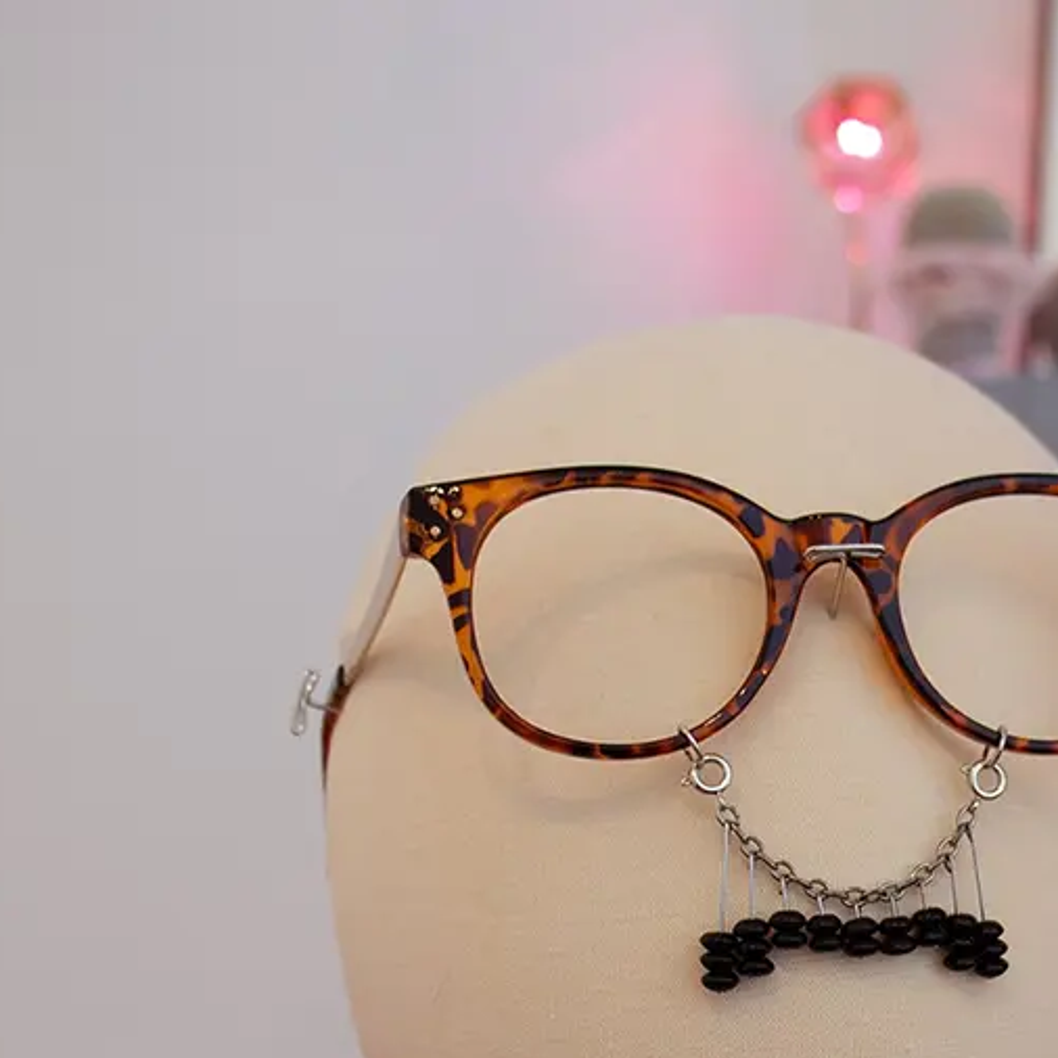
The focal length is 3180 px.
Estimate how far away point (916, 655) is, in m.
0.551
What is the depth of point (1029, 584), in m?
0.569
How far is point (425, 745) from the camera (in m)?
0.567
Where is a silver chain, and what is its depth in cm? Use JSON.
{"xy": [845, 891], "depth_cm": 54.5}
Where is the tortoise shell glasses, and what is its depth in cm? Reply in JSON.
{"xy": [783, 588], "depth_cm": 53.8}
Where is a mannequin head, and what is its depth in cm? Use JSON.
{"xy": [607, 881], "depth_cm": 54.6}
